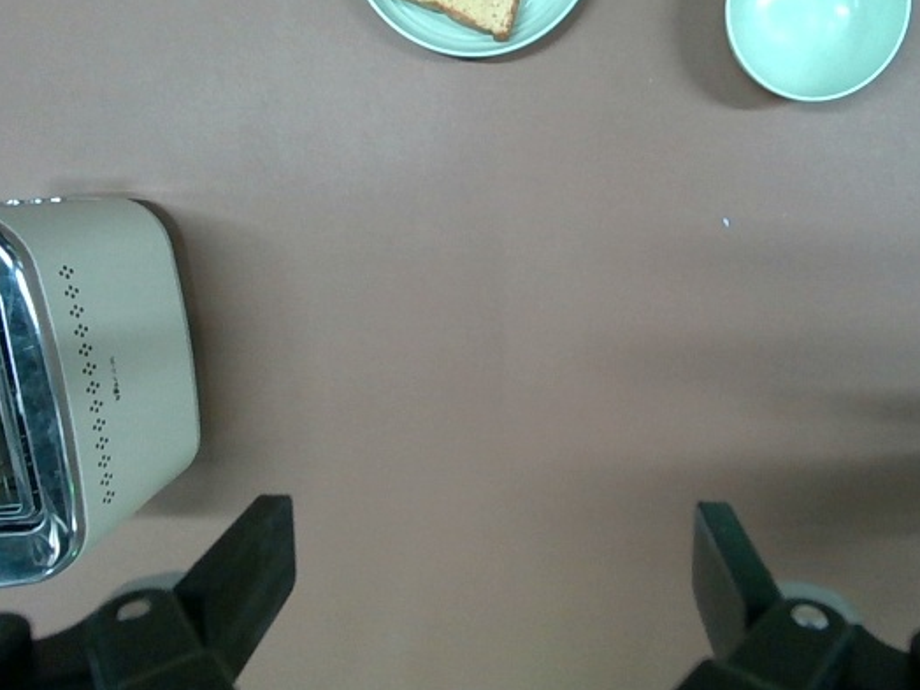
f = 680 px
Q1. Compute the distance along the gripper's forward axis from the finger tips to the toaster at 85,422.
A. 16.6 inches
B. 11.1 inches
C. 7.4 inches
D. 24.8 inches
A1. B.

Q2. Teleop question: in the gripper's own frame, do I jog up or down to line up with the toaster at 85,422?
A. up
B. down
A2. B.

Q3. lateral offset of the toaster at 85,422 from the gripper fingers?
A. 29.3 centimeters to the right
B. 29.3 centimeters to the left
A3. B.

